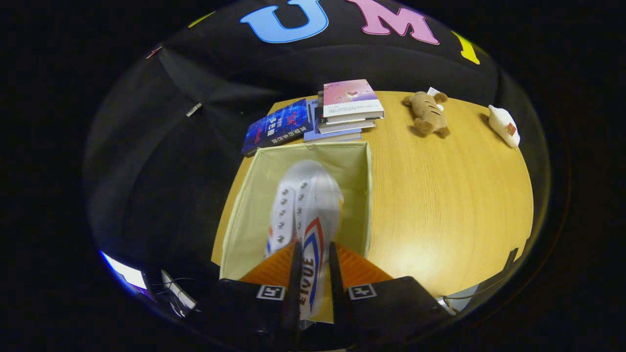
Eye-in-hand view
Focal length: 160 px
- the point at (323,136)/the point at (266,94) closer to camera: the point at (323,136)
- pixel of the open storage box: (254,195)
- the point at (435,95) distance to camera: 368 mm
- brown plush toy (x, y): (428,113)
- Distance (the point at (391,83), the dark blue book at (277,125)): 555 mm
- wooden table pixel: (440,195)
